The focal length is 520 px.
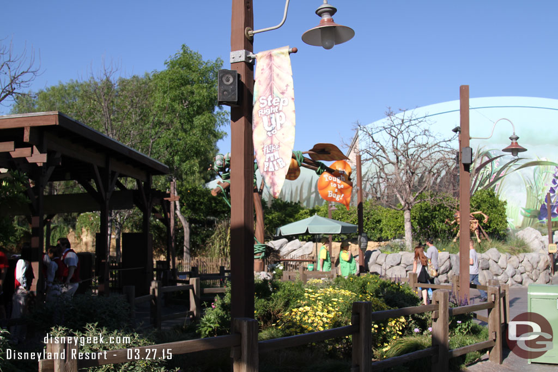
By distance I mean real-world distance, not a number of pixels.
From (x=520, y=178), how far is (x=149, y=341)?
3827cm

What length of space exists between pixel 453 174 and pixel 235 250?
22647mm

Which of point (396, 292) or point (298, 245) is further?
point (298, 245)

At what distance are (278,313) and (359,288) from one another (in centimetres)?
199

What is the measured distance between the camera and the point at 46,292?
9.24 meters

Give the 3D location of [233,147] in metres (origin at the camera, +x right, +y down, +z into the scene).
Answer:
(-0.46, -0.39, 5.21)

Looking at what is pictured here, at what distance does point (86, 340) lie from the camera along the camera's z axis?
5387mm

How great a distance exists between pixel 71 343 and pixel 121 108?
2220 cm

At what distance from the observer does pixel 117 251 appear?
2419 cm

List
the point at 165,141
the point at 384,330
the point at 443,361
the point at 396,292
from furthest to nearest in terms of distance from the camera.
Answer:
the point at 165,141 > the point at 396,292 > the point at 384,330 > the point at 443,361

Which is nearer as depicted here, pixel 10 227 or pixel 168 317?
pixel 10 227

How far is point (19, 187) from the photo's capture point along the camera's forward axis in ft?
16.8

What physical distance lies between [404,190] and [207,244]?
9.44m

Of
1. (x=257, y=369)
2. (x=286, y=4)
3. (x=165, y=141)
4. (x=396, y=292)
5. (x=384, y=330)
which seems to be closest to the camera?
(x=257, y=369)

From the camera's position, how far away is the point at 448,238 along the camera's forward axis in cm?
2455

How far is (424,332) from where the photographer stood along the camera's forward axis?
8945 millimetres

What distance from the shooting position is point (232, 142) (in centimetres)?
523

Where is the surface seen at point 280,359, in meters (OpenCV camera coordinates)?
(0.02, 2.25, 6.68)

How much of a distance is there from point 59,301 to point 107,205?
14.2 ft

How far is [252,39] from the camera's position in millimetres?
5457

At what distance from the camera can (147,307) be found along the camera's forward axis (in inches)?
526

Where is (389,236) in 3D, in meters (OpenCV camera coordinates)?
(5.66, 2.56, 26.33)

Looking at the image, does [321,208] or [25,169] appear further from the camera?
[321,208]
